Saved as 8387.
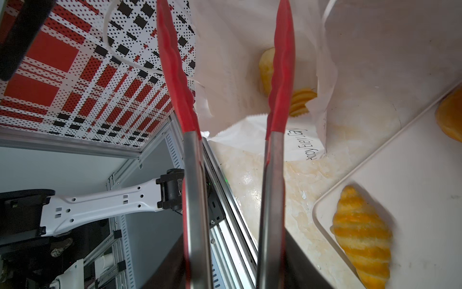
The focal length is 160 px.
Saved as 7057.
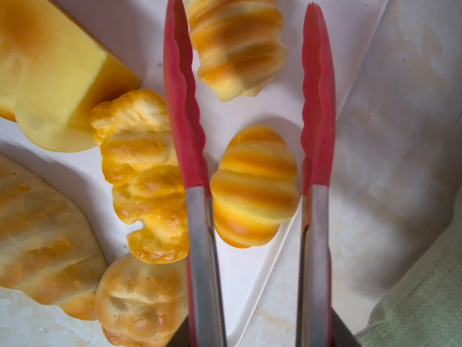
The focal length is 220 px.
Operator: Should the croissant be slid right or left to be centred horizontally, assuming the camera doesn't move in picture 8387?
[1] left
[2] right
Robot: 1
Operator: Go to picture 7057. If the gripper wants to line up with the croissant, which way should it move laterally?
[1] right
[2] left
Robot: 2
